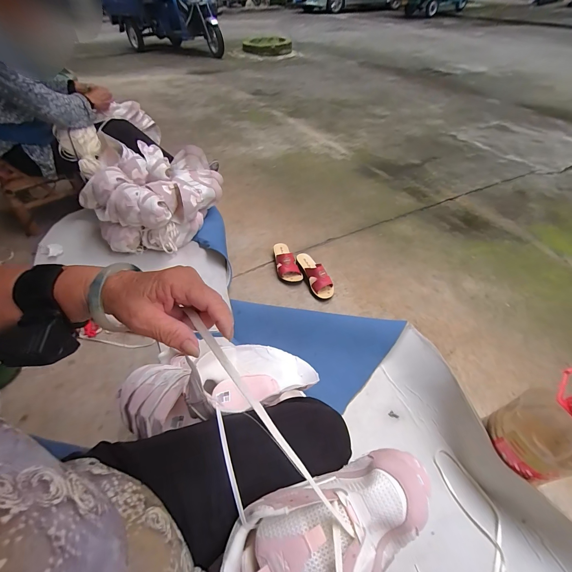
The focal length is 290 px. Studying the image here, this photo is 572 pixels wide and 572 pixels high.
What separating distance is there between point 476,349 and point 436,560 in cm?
58.1

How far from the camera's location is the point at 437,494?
2.205ft

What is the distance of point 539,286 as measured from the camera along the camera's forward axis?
3.747ft

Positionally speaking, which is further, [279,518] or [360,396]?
[360,396]

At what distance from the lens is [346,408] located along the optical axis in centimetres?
79.7

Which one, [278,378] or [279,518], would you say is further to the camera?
[278,378]

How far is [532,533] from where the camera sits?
0.613 m

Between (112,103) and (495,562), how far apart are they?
1852mm

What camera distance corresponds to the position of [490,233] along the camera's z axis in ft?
4.583

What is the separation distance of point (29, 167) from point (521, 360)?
1850mm

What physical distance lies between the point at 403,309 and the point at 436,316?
11.4cm

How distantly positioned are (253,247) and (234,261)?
0.352 ft

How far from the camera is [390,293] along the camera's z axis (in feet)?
3.555

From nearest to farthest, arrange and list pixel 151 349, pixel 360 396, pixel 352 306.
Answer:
pixel 360 396 → pixel 151 349 → pixel 352 306

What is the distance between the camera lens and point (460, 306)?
1.063 metres

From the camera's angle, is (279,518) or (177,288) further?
(279,518)

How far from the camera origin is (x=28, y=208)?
1174 millimetres

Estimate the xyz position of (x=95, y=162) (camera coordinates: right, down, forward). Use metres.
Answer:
(-0.751, -0.487, 1.139)

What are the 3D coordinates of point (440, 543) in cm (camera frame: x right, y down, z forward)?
(32.8, 54.5, 61.1)

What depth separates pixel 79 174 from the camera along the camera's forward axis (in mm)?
1211

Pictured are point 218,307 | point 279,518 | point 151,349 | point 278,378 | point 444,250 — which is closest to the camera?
point 218,307

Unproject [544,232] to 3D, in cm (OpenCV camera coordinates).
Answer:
(126.3, -26.0, 140.8)

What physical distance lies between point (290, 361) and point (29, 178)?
131.6cm
